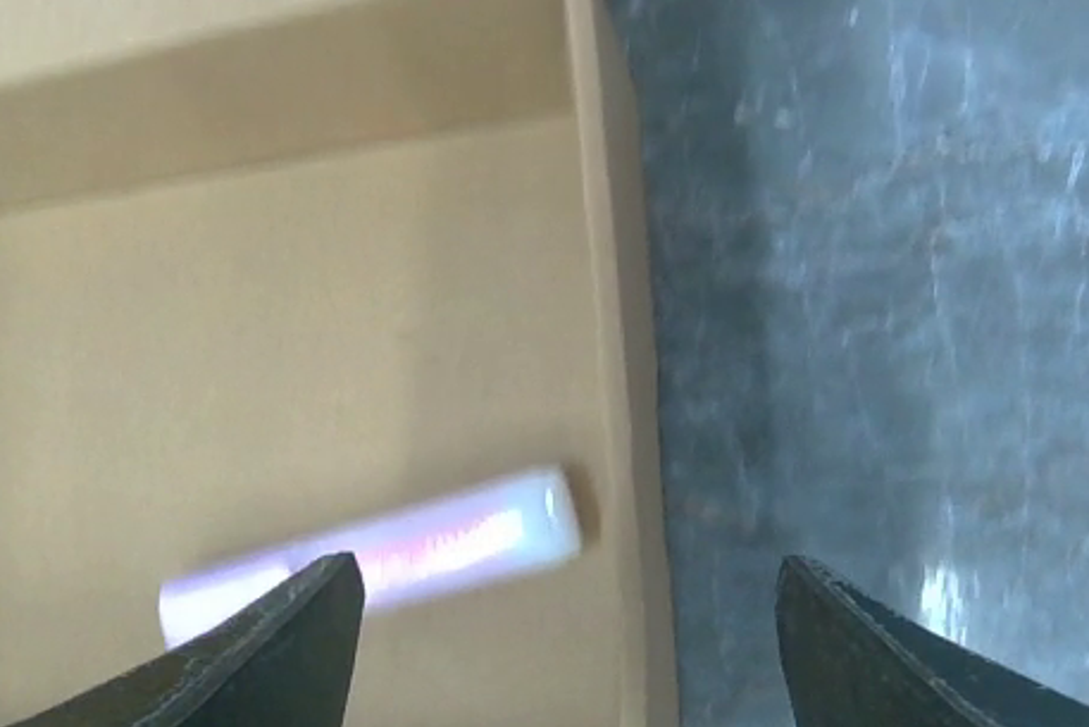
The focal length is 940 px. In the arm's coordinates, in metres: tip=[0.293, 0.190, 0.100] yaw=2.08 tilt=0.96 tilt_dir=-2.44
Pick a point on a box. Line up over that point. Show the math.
Box: pixel (232, 184)
Where the gripper would land: (643, 559)
Offset right in the image ~ -0.122 m
Offset up in the image ~ 0.106 m
Image right, in the arm's axes = (cos(yaw), sin(yaw)) = (cos(2.08), sin(2.08)) = (-0.487, 0.873)
Image up, in the arm's axes = (-sin(yaw), cos(yaw)) = (-0.873, -0.487)
Move = offset right * image right + offset up * image up = -0.122 * (-0.487, 0.873) + 0.106 * (-0.873, -0.487) = (-0.033, -0.158) m
New position = tip + move = (0.293, 0.190) + (-0.033, -0.158) = (0.260, 0.032) m
Length of the move = sqrt((-0.033)**2 + (-0.158)**2) = 0.161 m
Lined up already (within 0.02 m)? 0.161 >= 0.02, so no
